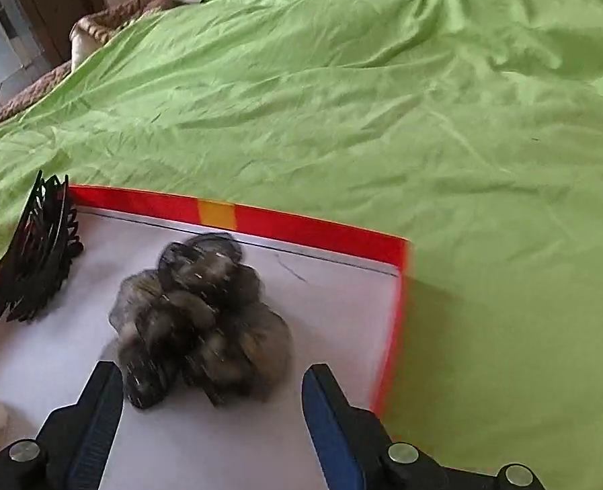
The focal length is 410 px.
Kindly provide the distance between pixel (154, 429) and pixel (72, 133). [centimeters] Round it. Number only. 35
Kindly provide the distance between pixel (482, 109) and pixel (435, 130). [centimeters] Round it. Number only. 7
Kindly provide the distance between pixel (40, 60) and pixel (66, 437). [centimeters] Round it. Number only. 110
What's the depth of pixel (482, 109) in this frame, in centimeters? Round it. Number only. 35
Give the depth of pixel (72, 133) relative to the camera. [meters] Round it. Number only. 0.40
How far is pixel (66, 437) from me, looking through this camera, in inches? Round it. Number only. 3
